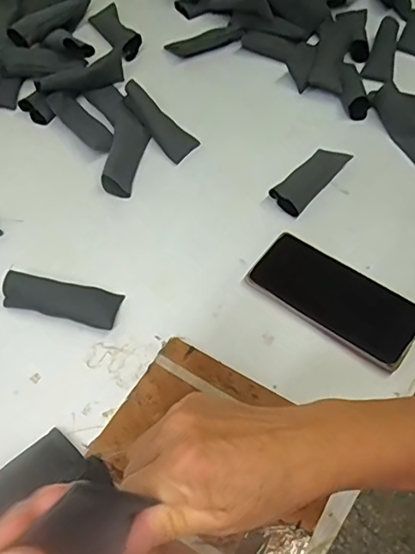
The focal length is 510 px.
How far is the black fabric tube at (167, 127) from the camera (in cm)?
58.2
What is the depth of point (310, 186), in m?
0.549
